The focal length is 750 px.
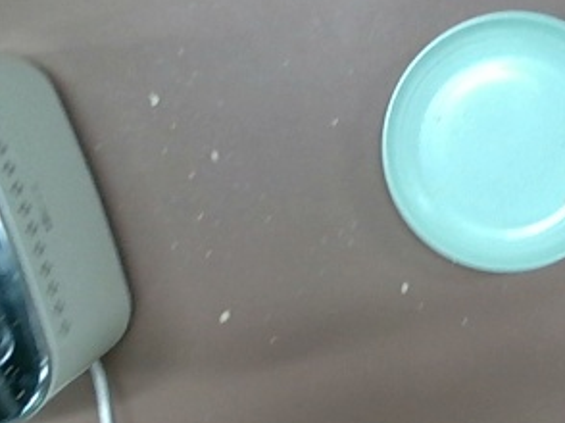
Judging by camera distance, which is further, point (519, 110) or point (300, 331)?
point (300, 331)

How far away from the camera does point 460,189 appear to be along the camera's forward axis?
58.8cm

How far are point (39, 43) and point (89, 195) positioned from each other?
0.428 ft

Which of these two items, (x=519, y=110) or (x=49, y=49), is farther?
(x=49, y=49)

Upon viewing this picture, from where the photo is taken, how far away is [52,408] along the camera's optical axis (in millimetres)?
650

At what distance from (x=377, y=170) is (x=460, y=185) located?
0.221 feet

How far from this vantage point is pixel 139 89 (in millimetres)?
612

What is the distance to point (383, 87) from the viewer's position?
1.942 feet

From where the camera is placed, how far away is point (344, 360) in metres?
0.62

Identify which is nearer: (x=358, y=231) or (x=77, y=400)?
(x=358, y=231)

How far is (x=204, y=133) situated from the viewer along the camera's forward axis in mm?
611

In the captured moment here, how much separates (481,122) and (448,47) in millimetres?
64

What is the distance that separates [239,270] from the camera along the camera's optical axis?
0.62 meters

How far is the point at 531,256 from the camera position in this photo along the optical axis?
58.0 cm

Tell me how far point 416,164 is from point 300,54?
126 mm

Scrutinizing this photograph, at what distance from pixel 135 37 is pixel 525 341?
40.1 cm

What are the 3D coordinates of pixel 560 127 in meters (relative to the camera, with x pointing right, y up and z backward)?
(0.220, 0.066, -0.574)

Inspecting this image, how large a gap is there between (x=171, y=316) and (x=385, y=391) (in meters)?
0.19

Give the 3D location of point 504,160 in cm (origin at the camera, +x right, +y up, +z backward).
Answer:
(17.8, 4.1, -58.3)

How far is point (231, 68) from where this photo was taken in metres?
0.60

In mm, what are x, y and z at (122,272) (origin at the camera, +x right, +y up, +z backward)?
(-127, -49, -611)
